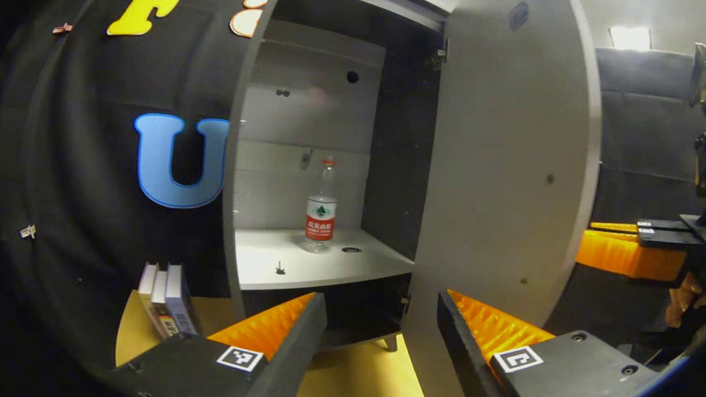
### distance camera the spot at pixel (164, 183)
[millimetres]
Approx. 625 mm.

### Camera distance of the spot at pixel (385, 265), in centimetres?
Approx. 52.3 cm.

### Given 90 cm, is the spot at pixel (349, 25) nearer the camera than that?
Yes.

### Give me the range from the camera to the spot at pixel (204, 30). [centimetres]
Approx. 56.2 cm.

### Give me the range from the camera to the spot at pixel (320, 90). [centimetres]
Approx. 62.2 cm.

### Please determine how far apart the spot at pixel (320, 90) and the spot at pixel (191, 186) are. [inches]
Approx. 19.1 in.

